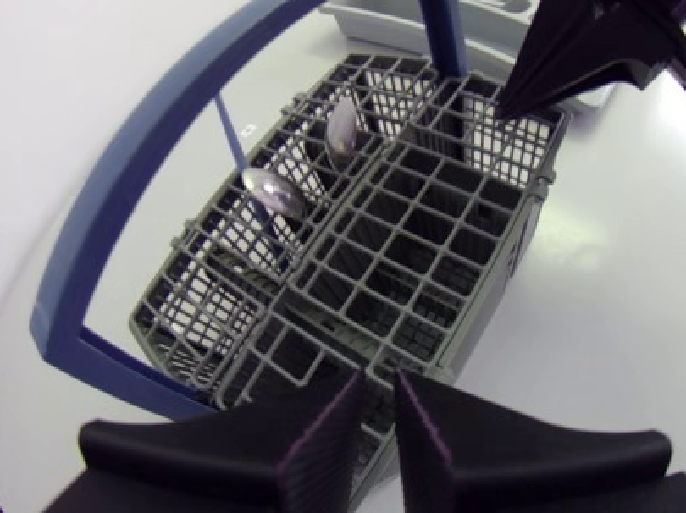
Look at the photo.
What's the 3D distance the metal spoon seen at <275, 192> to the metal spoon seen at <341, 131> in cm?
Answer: approx. 4.1 centimetres
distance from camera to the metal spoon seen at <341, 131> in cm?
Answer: approx. 16.3 centimetres
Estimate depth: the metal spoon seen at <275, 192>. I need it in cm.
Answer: approx. 15.5 centimetres
